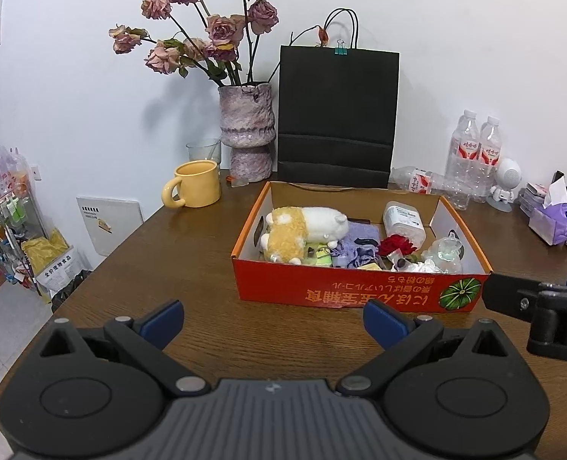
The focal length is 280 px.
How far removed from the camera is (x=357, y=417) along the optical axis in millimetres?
47

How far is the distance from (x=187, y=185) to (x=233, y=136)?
6.44 inches

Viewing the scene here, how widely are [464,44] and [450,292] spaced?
59.8cm

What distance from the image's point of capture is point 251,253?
385 mm

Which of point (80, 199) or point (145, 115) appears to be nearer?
point (145, 115)

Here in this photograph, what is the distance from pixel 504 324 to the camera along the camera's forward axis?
0.963ft

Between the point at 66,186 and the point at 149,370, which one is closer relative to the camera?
the point at 149,370

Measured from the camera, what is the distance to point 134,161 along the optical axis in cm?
88.0

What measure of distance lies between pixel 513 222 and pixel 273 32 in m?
0.76

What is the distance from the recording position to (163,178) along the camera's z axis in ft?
2.90

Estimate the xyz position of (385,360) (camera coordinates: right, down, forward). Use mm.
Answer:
(28, 36, 69)

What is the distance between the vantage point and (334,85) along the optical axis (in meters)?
0.53

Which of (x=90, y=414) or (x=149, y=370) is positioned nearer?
(x=90, y=414)

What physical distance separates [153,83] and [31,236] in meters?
1.40

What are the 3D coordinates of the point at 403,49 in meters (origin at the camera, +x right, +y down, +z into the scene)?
(0.288, -0.428, 0.527)

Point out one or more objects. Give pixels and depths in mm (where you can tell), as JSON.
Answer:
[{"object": "purple cloth", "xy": [356, 247]}, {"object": "yellow-and-white plush toy", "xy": [299, 230], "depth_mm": 392}, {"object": "yellow mug", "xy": [197, 185], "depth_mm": 560}, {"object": "black paper bag", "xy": [337, 115], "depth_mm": 556}, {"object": "orange cardboard box", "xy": [337, 293], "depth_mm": 326}, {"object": "white jar", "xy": [403, 219], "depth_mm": 438}]

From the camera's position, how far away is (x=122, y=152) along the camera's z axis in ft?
2.86

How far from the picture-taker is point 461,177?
0.60 metres
